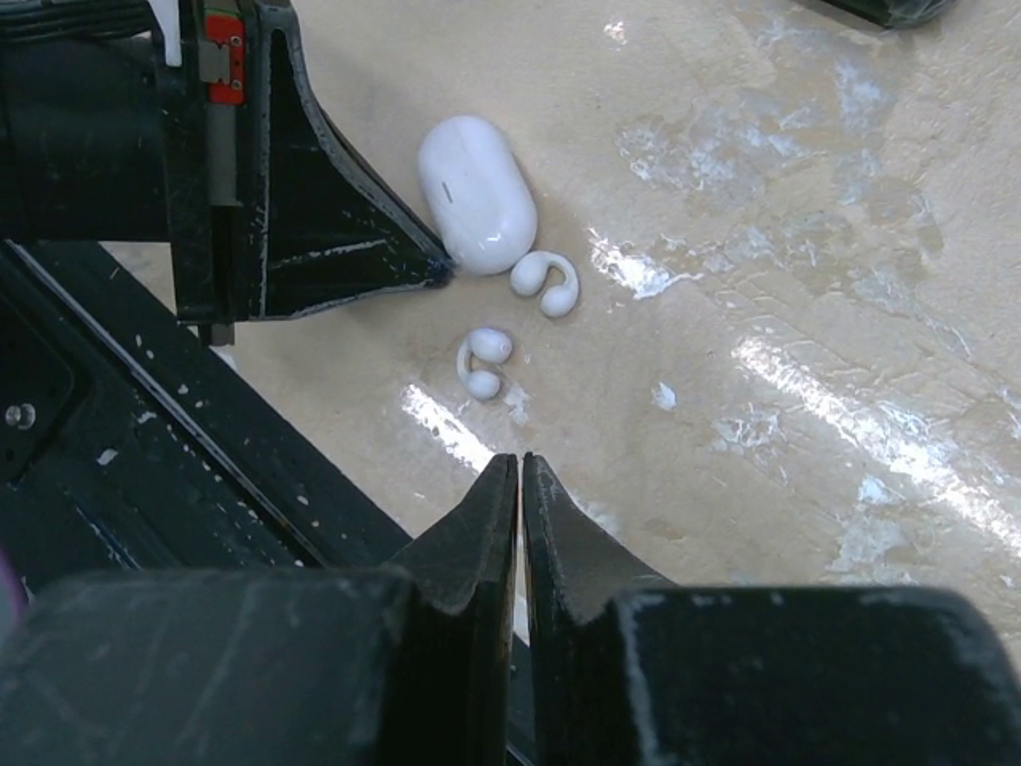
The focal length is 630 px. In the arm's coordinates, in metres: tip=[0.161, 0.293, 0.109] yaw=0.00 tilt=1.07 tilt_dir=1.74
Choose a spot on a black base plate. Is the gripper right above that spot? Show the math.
Black base plate: pixel (145, 479)
Spot straight below the gripper: (594, 480)
Gap right in the picture ≈ -0.215 m
Gap up in the picture ≈ 0.002 m
Picture right, in the arm's axes = (cos(yaw), sin(yaw)) = (cos(0.00), sin(0.00)) = (1.000, 0.000)
Picture up, in the arm's axes = (-sin(yaw), cos(yaw)) = (0.000, 1.000)
Move = gap right * picture right + gap up * picture up = -0.215 * (1.000, 0.000) + 0.002 * (0.000, 1.000) = (-0.215, 0.002) m
New position = tip + move = (0.161, 0.293) + (-0.215, 0.002) = (-0.054, 0.295) m
Length of the move = sqrt((-0.215)^2 + 0.002^2) = 0.215 m
Lined up (within 0.02 m)? 0.215 >= 0.02, so no
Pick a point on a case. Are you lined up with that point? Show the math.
Case: pixel (476, 216)
Spot straight below the gripper: (594, 480)
Gap right in the picture ≈ -0.039 m
Gap up in the picture ≈ 0.100 m
Picture right, in the arm's axes = (cos(yaw), sin(yaw)) = (cos(0.00), sin(0.00)) = (1.000, 0.000)
Picture up, in the arm's axes = (-sin(yaw), cos(yaw)) = (0.000, 1.000)
Move = gap right * picture right + gap up * picture up = -0.039 * (1.000, 0.000) + 0.100 * (0.000, 1.000) = (-0.039, 0.100) m
New position = tip + move = (0.161, 0.293) + (-0.039, 0.100) = (0.122, 0.393) m
Length of the move = sqrt((-0.039)^2 + 0.100^2) = 0.107 m
Lined up (within 0.02 m)? 0.107 >= 0.02, so no
